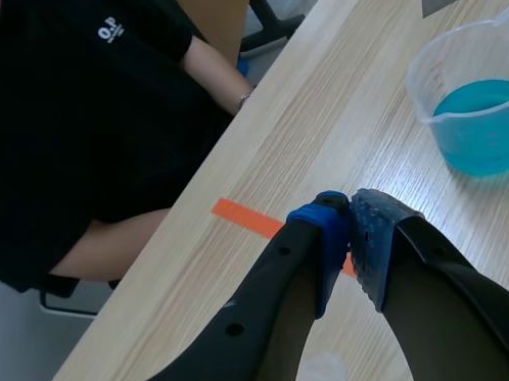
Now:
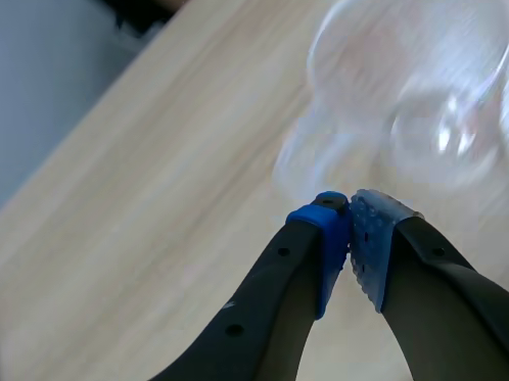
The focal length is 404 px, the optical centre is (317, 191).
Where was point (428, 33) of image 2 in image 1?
[323, 340]
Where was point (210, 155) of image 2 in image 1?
out of view
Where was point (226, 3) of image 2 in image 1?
[141, 307]
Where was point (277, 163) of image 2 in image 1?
out of view
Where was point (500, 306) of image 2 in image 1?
on the gripper
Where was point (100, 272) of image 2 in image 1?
out of view
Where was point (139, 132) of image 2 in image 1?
out of view
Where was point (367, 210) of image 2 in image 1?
on the gripper
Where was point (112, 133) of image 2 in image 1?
out of view
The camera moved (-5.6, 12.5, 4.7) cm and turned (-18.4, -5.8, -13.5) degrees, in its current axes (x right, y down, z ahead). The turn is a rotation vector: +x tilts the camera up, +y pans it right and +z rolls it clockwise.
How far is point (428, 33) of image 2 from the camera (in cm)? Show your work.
Match in image 1: (323, 340)
Lens distortion: small
With the camera's turn undone = (323, 340) rotated by (18.4, 5.8, 13.5) degrees = (344, 207)
Parallax in y = 207 - 33 = 174 px
Pixels from centre = 207 - 191 = 16 px
Depth = (focal length · move down - pixels from centre · move ahead) / parallax = (404 · 12.5 - 16 · 4.7) / 174 = (5050 - 75.2) / 174 = 4974.8 / 174 = 28.6 cm
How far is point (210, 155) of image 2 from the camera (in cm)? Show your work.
Match in image 1: out of view, so can't triangulate
Estimated depth ≈ 32.3 cm
